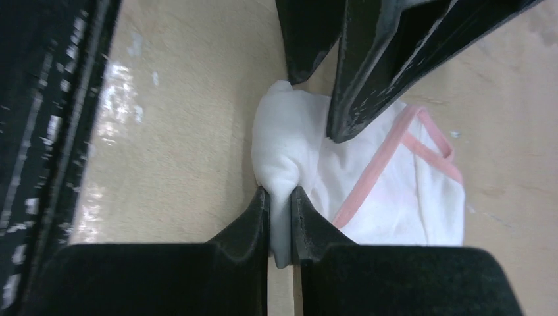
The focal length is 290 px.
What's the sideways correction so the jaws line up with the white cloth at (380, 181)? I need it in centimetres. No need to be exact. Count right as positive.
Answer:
6
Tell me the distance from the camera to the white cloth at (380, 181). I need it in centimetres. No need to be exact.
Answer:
17
